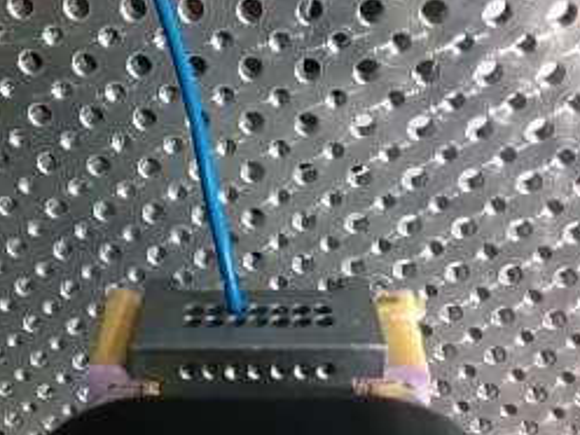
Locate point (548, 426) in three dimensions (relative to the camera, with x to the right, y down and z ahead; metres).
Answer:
(0.112, 0.091, 0.316)

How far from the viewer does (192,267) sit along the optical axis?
11.36 inches

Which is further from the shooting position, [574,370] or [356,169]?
[574,370]

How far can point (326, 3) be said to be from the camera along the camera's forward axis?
9.21 inches

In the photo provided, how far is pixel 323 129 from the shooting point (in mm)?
255

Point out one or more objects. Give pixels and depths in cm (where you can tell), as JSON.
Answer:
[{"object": "perforated table", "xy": [511, 150], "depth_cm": 25.7}, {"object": "blue cable", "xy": [195, 113]}, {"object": "connector", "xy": [256, 342]}]

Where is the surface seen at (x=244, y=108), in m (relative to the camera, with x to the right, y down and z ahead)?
(-0.016, -0.039, 0.253)

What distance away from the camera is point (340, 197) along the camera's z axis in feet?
0.89

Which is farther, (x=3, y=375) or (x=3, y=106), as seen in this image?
(x=3, y=375)

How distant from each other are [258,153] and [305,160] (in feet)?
0.06

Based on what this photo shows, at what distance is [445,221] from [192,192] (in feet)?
0.32

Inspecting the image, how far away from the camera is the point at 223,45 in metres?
0.24

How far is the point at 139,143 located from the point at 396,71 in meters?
0.10

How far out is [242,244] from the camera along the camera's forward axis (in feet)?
0.92

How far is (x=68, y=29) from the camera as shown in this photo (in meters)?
0.24

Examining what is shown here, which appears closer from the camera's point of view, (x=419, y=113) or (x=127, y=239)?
(x=419, y=113)

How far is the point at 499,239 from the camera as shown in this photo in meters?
0.27

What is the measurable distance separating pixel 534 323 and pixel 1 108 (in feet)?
0.74
